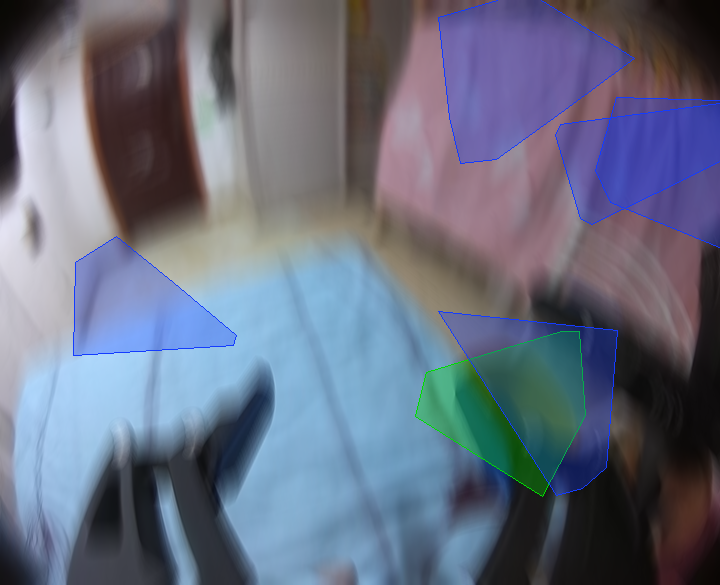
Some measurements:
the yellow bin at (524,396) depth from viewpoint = 381mm
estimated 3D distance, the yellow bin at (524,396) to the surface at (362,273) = 332mm
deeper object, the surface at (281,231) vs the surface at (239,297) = the surface at (281,231)
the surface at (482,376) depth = 399mm
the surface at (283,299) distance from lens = 285mm
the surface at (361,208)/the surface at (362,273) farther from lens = the surface at (361,208)
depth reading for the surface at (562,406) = 310mm
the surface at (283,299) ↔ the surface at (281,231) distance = 1745mm
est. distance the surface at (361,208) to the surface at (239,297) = 2016mm
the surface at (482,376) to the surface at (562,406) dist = 143mm
